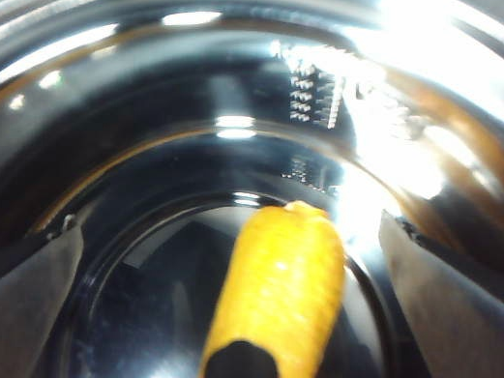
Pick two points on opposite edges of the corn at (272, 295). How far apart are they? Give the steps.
Real size ≈ 3.9 cm
Edges: (225, 281), (338, 316)
Size in the image = √((338 - 225)² + (316 - 281)²) = 118 px
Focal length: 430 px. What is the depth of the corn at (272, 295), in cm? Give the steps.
Distance from the camera = focal length · real size / size in the image = 430 · 3.9 / 118 = 14.2 cm
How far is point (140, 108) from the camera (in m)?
0.176
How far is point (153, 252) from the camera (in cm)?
20.6
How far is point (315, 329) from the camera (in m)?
0.135
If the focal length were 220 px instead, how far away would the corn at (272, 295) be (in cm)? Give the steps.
Distance from the camera = focal length · real size / size in the image = 220 · 3.9 / 118 = 7.3 cm
